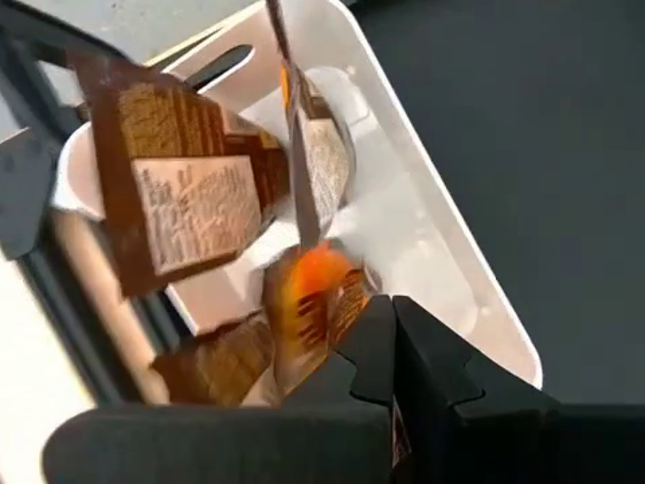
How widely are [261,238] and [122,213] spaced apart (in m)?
0.12

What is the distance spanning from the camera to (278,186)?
22.4 cm

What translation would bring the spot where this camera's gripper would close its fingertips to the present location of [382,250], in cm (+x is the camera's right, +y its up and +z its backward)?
(1.8, 1.5, -14.2)

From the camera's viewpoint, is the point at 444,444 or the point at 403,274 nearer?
the point at 444,444

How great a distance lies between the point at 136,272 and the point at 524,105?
20.5cm

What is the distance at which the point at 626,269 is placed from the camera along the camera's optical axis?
9.12 inches

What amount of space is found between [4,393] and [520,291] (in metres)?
0.35

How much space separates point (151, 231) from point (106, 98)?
45 millimetres

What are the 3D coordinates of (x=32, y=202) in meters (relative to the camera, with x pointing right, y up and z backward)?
(-0.163, 0.022, -0.255)

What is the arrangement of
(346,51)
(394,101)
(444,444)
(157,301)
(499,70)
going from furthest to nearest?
1. (157,301)
2. (499,70)
3. (346,51)
4. (394,101)
5. (444,444)

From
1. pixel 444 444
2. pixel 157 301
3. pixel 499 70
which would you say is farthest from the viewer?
pixel 157 301

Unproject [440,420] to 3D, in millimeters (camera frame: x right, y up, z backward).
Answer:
(17, -26, -63)

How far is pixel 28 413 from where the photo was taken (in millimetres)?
308

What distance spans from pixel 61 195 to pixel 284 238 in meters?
0.13

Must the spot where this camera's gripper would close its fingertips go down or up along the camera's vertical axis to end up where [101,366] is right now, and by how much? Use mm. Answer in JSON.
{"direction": "down", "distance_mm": 57}

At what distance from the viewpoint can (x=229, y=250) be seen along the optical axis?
0.19 metres

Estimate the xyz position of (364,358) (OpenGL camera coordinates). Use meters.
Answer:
(0.007, -0.019, -0.071)

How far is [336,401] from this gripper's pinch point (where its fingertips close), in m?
0.05

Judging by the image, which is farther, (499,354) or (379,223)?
(379,223)

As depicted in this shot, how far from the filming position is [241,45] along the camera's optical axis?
0.18 m

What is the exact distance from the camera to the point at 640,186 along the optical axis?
224 millimetres

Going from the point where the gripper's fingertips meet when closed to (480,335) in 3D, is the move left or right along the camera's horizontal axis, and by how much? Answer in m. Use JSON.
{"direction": "right", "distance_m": 0.072}

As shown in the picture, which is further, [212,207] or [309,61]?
[309,61]

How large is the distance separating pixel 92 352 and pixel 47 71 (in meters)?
0.17

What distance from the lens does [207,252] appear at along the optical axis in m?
0.18

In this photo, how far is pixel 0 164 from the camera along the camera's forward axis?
0.834 ft

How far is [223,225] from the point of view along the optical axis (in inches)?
7.27
